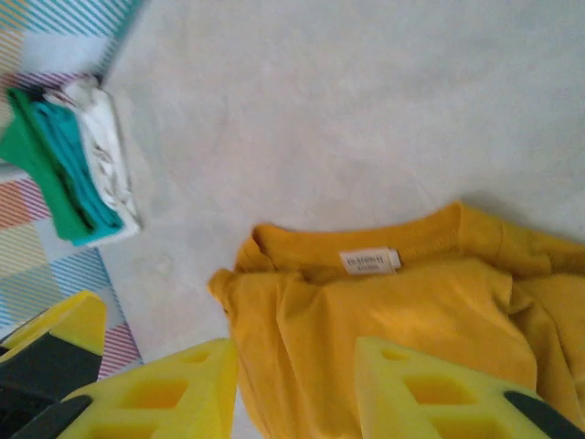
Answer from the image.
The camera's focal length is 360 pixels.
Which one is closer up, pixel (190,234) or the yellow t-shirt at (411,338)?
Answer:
the yellow t-shirt at (411,338)
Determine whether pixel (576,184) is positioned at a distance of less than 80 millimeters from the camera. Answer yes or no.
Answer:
no
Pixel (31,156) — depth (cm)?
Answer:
46.3 centimeters
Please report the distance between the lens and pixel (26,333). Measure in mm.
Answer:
239 millimeters
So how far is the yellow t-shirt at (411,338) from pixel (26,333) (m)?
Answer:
0.248 meters
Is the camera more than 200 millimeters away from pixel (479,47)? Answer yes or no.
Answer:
no
